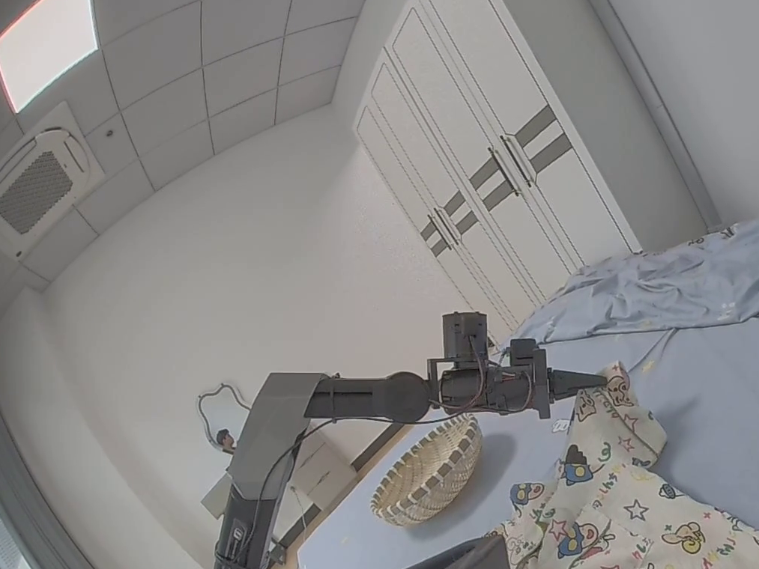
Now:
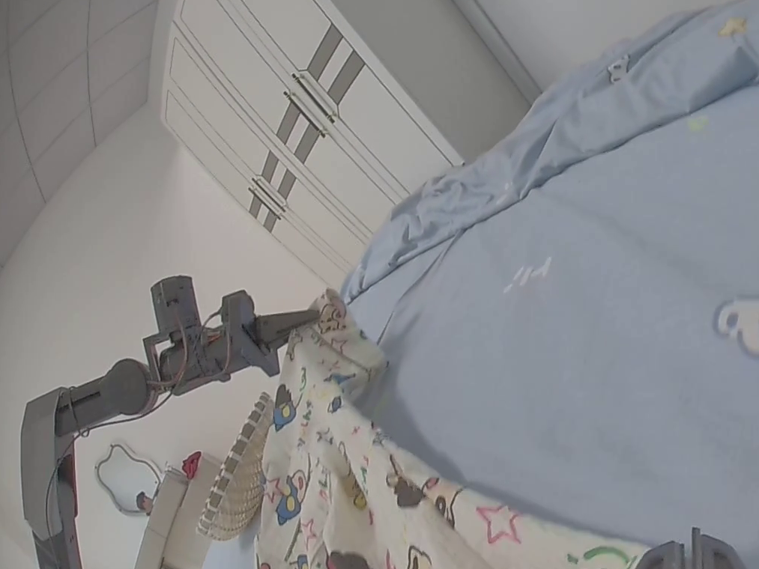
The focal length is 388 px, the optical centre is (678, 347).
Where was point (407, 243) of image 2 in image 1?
[609, 320]
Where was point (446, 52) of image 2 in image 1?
[638, 149]
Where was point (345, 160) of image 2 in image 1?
[531, 220]
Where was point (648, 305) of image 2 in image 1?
out of view
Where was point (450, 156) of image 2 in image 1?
[630, 241]
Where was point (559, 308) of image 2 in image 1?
out of view
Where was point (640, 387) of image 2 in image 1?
out of view
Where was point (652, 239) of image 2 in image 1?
out of view
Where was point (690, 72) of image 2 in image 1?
out of view
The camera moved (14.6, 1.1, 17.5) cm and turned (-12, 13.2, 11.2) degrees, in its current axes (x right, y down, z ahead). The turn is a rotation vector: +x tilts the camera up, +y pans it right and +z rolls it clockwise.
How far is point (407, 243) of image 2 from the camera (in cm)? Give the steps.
Same point in image 1: (609, 320)
Lens distortion: too large to triangulate
Estimated depth ≈ 68.2 cm
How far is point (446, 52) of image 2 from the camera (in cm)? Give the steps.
Same point in image 1: (638, 149)
Lens distortion: too large to triangulate
Estimated depth ≈ 102.1 cm
